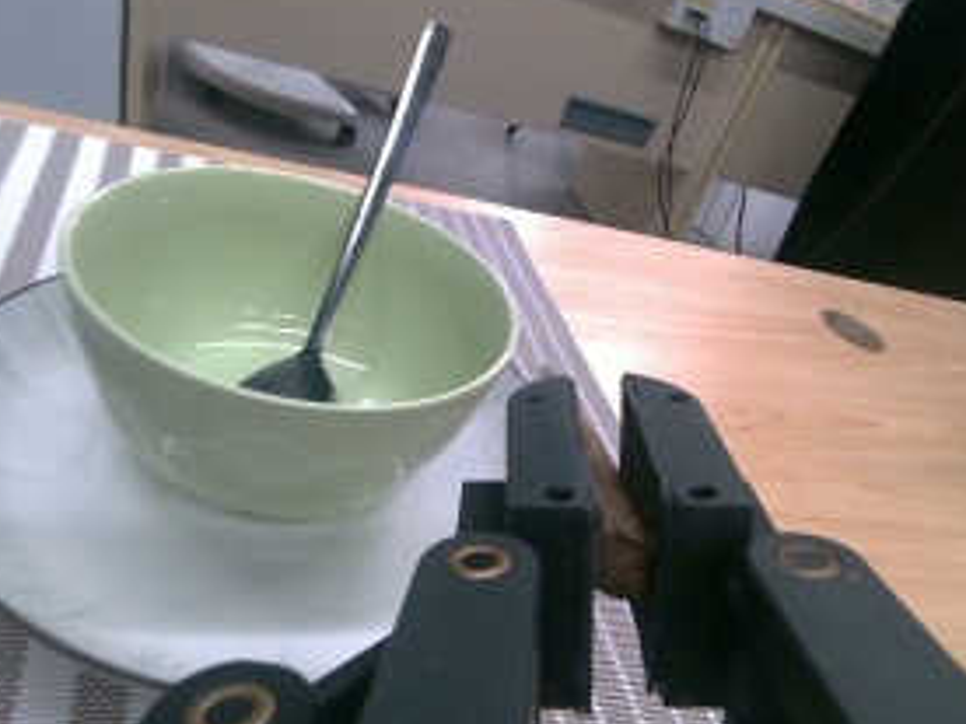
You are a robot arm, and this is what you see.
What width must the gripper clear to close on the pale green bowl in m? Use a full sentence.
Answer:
The real-world width of the pale green bowl is close to 0.10 m.
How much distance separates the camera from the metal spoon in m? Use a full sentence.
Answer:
The camera sees the metal spoon at a depth of 0.22 m.
